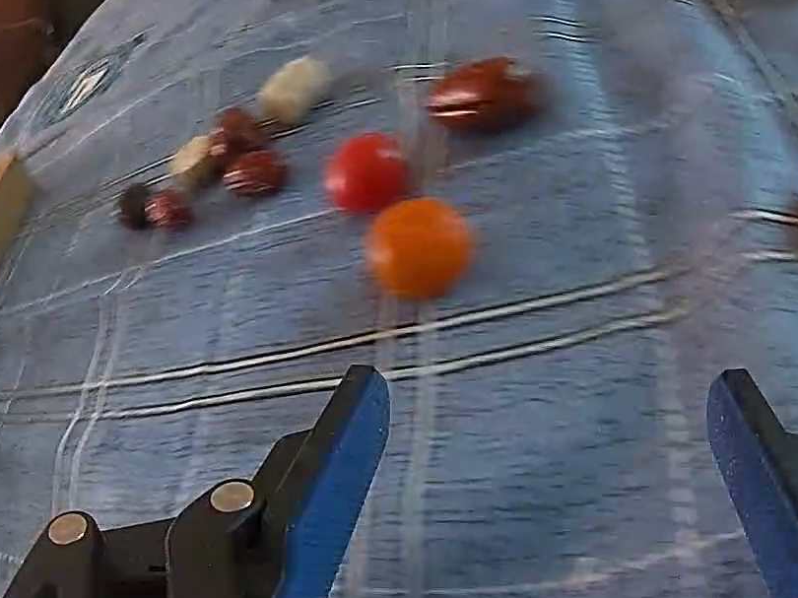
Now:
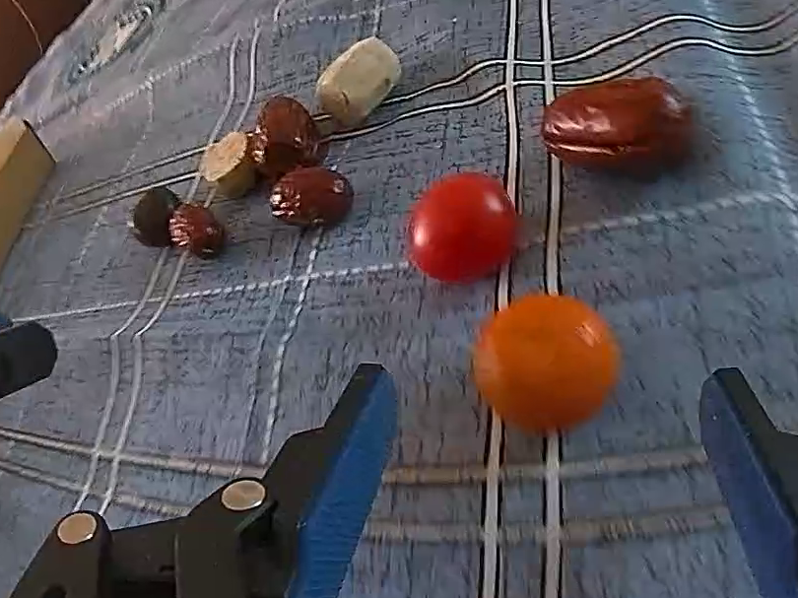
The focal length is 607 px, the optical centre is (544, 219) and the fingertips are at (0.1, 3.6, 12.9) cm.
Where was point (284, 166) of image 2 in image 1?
[237, 156]
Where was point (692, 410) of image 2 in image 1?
[532, 276]
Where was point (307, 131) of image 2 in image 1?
[255, 130]
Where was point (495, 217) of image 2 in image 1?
[387, 162]
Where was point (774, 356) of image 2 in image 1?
[590, 235]
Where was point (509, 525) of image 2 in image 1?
[401, 367]
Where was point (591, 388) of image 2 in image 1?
[455, 263]
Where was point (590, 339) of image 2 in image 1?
[454, 230]
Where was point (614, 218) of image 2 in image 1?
[478, 159]
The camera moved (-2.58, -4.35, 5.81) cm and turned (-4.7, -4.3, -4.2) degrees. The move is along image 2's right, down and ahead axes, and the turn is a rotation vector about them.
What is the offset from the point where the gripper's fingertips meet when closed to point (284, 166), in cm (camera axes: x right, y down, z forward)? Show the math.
In image 1: (237, 156)
Lens distortion: too large to triangulate
Depth ≈ 21.9 cm
Right of the camera ≈ -10.1 cm
Down from the camera ≈ -2.1 cm
Offset = (right, down, depth) - fingertips = (-10.1, -2.1, 21.9) - (0.1, 3.6, 12.9) = (-10.2, -5.7, 9.0) cm
Would closing now pinch that exact spot? no
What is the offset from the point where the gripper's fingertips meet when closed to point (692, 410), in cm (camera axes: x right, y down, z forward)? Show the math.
In image 1: (532, 276)
Lens distortion: small
Corrected for the turn = (532, 276) rotated by (4.7, 4.3, 4.2) degrees = (575, 227)
Shift in y = 227 - 410 = -183 px
Pixels from centre = 227 - 219 = 8 px
Depth = (focal length × move down - pixels from centre × move ahead) / shift = (607 × (-4.35) - 8 × 5.81) / (-183) = (-2640.45 - 46.48) / (-183) = -2686.93 / (-183) = 14.7 cm
Right of the camera ≈ 3.8 cm
Down from the camera ≈ 4.9 cm
Offset = (right, down, depth) - fingertips = (3.8, 4.9, 14.7) - (0.1, 3.6, 12.9) = (3.7, 1.3, 1.8) cm
Would closing now pinch that exact spot? maybe
